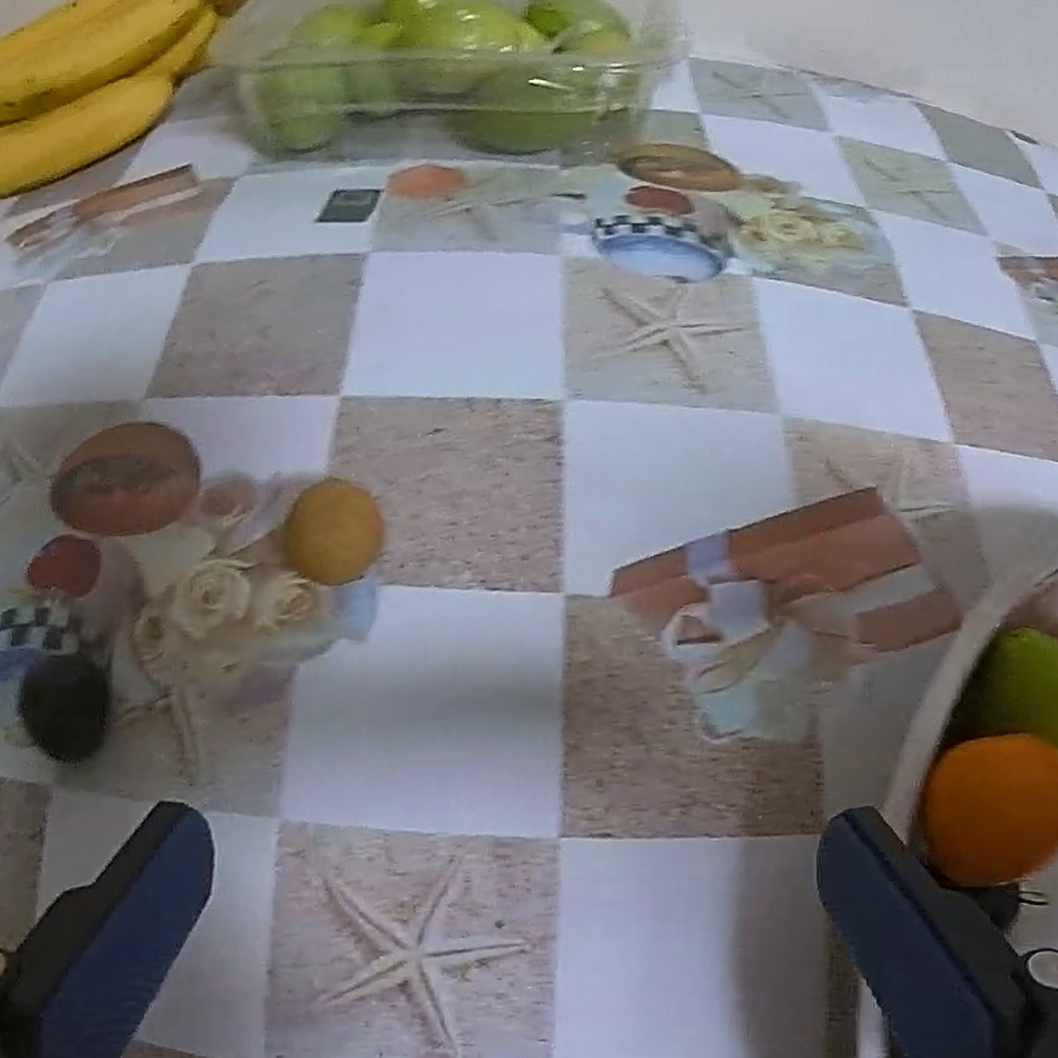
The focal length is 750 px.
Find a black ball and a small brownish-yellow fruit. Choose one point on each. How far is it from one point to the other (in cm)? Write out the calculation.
Black ball: at (67, 688), depth ≈ 15.9 cm
Small brownish-yellow fruit: at (336, 529), depth ≈ 17.8 cm
Offset across the image ≈ 7.7 cm
Depth offset = 17.8 - 15.9 = 1.9 cm
Straight-line distance = sqrt(offset across the image^2 + depth offset^2) = sqrt(7.7^2 + 1.9^2) = 7.9 cm
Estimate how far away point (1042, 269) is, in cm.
25.9
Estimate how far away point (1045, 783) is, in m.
0.125
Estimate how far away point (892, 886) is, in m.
0.085
